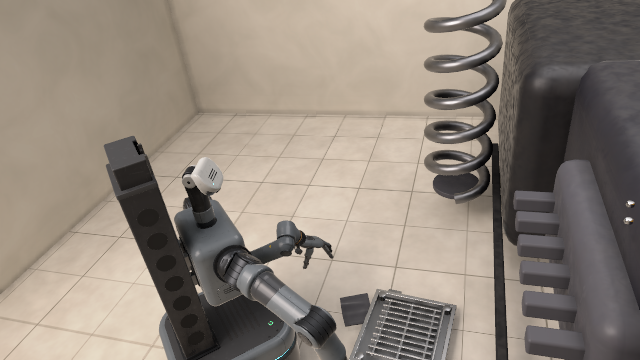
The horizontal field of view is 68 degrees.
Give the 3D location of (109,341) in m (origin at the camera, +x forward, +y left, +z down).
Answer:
(2.097, 0.934, 0.717)

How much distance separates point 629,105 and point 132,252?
2.376 m

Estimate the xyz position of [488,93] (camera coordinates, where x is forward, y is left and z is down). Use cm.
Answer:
(205.6, -73.3, -37.6)

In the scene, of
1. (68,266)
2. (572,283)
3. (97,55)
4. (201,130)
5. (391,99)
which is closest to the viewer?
(572,283)

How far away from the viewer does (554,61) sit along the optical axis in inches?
67.41

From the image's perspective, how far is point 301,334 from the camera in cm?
126.8

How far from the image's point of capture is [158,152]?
359.4cm

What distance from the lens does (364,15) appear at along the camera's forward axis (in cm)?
328.0

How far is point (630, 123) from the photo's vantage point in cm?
128.1

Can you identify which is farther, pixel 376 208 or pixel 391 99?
pixel 391 99

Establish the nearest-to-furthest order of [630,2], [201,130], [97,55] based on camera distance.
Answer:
[630,2] → [97,55] → [201,130]

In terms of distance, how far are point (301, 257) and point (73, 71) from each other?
1.773m

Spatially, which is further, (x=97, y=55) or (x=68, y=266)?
(x=97, y=55)

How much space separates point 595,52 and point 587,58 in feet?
0.233

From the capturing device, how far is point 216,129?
150.14 inches

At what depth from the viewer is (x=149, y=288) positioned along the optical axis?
235.1 cm

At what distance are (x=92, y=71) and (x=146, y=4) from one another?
0.759 meters

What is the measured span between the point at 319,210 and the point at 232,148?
1.090 m

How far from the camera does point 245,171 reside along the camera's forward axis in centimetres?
319.9

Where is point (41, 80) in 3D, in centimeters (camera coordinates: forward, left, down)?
(261.1, 153.9, -55.0)

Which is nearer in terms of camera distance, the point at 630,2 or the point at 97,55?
the point at 630,2

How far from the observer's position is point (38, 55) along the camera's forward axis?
8.480ft

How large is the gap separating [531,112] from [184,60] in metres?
2.950
